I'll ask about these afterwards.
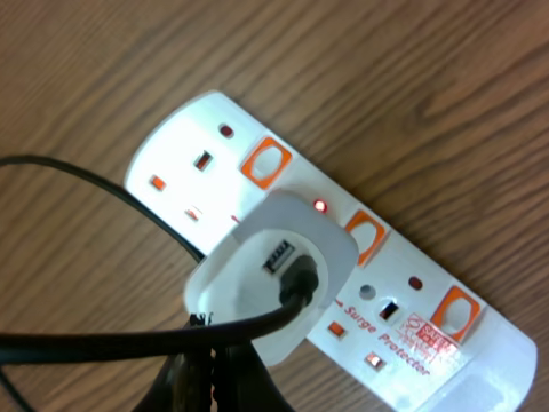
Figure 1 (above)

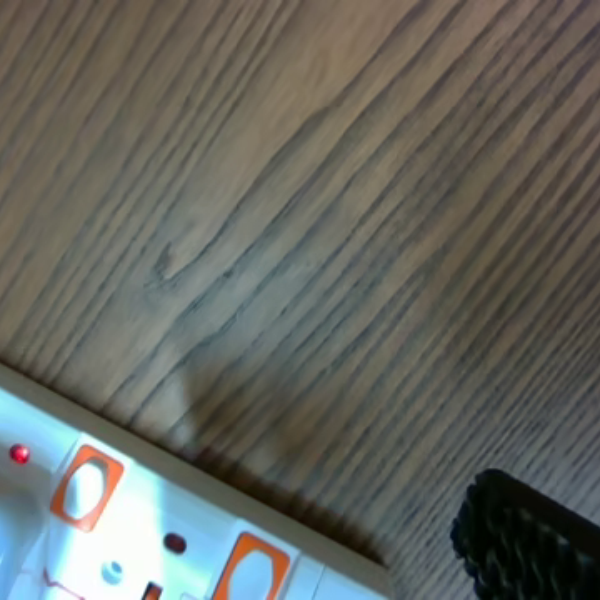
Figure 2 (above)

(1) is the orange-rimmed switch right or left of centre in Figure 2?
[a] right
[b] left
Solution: [b]
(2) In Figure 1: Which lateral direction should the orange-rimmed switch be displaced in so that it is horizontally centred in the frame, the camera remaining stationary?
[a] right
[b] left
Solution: [b]
